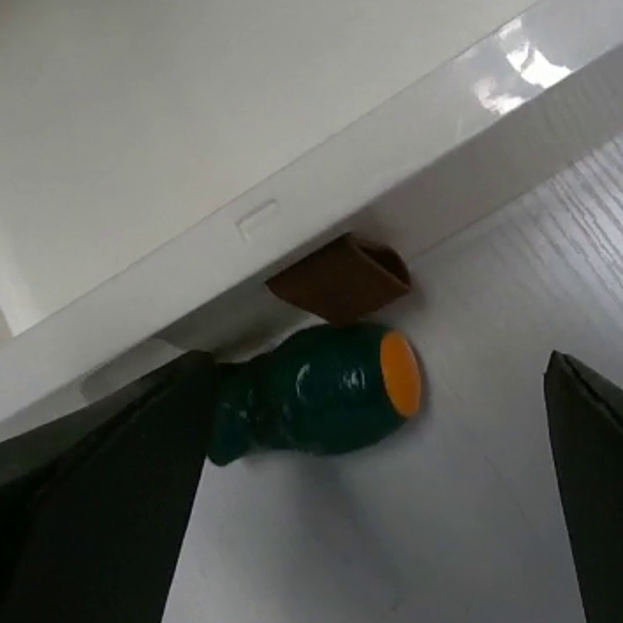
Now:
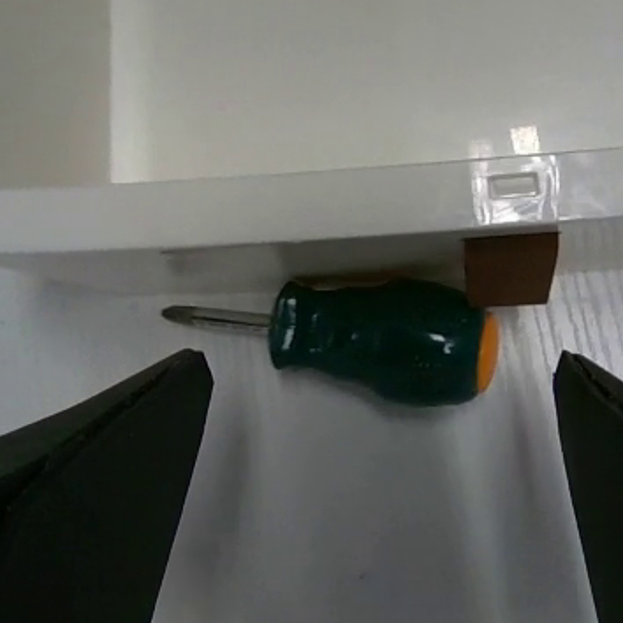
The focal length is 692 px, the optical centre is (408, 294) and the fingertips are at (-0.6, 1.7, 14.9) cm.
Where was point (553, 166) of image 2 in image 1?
[282, 184]
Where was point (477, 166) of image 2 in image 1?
[220, 216]
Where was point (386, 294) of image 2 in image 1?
[282, 352]
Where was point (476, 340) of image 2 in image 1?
[376, 363]
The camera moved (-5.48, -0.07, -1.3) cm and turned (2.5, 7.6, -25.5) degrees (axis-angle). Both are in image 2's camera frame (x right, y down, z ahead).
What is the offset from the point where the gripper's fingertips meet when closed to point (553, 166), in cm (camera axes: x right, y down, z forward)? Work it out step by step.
Match in image 1: (282, 184)
Lens distortion: small
Without the rotation = (282, 184) rotated by (-2.5, -7.6, 25.5) degrees = (244, 147)
Parallax in x = 244 - 553 = -309 px
Pixels from centre = 244 - 408 = -164 px
Depth = (focal length · move right - pixels from centre · move ahead) / parallax = (692 · (-5.48) - (-164) · (-1.3)) / (-309) = (-3792.16 - 213.2) / (-309) = -4005.36 / (-309) = 13.0 cm
Right of the camera = (x - centre x) · depth / focal length = (553 - 408) · 13.0 / 692 = 2.7 cm
Down from the camera = (y - centre y) · depth / focal length = (166 - 294) · 13.0 / 692 = -2.4 cm
From the fingertips = (right, down, depth) - fingertips = (2.7, -2.4, 13.0) - (-0.6, 1.7, 14.9) = (3.3, -4.1, -1.9) cm
Between the fingers? no
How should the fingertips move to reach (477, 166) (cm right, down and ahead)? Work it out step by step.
Match in image 1: (220, 216)
Lens distortion: small
Without the rotation = (220, 216) rotated by (-2.5, -7.6, 25.5) degrees = (170, 147)
Parallax in x = 170 - 477 = -307 px
Pixels from centre = 170 - 408 = -238 px
Depth = (focal length · move right - pixels from centre · move ahead) / parallax = (692 · (-5.48) - (-238) · (-1.3)) / (-307) = (-3792.16 - 309.4) / (-307) = -4101.56 / (-307) = 13.4 cm
Right of the camera = (x - centre x) · depth / focal length = (477 - 408) · 13.4 / 692 = 1.3 cm
Down from the camera = (y - centre y) · depth / focal length = (166 - 294) · 13.4 / 692 = -2.5 cm
From the fingertips = (right, down, depth) - fingertips = (1.3, -2.5, 13.4) - (-0.6, 1.7, 14.9) = (1.9, -4.2, -1.5) cm
Between the fingers? no
